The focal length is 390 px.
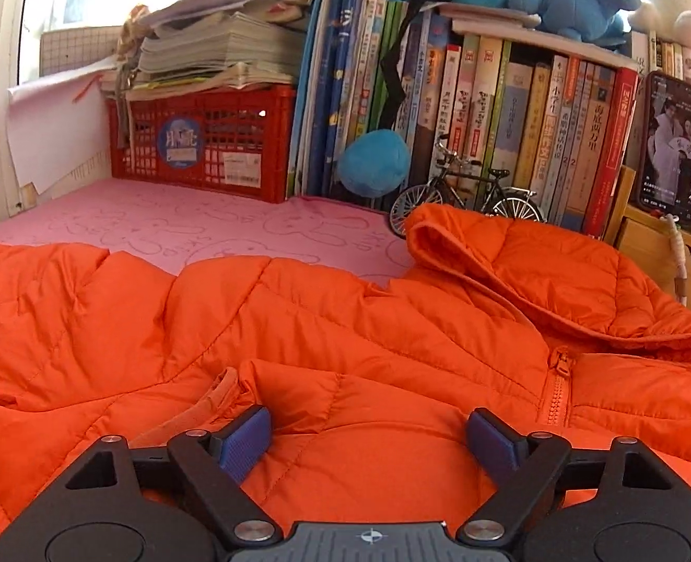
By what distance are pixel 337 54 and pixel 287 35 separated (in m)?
0.083

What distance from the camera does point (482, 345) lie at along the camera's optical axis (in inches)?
7.05

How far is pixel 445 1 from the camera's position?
0.332 meters

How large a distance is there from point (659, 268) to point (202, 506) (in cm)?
41.1

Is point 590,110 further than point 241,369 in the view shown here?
Yes

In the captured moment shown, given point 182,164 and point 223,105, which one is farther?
point 182,164

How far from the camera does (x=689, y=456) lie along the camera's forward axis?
116 mm

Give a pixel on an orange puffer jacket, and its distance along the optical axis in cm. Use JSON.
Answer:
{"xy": [363, 319], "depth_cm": 19.1}

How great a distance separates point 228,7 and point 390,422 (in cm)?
45.5

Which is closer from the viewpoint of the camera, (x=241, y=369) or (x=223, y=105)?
(x=241, y=369)

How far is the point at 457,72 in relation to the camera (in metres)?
0.365

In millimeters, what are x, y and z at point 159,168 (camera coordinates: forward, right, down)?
(525, -279, -173)

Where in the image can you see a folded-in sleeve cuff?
(206, 408)

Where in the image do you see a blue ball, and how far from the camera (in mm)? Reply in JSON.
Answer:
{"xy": [376, 164], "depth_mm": 377}

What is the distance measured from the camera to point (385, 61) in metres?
0.351

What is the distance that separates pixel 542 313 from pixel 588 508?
18.4 cm

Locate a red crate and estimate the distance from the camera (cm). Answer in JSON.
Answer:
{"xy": [206, 141], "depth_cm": 47.1}

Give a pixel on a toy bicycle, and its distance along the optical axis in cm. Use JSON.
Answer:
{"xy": [467, 193], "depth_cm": 41.0}

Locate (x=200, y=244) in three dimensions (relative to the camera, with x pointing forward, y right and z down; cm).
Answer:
(33.5, -13.0, -3.5)

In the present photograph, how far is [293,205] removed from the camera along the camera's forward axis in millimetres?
442

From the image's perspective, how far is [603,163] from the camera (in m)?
0.308

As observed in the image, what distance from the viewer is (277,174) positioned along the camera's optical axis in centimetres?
43.9

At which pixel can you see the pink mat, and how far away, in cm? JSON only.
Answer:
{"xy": [206, 225], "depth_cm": 37.6}
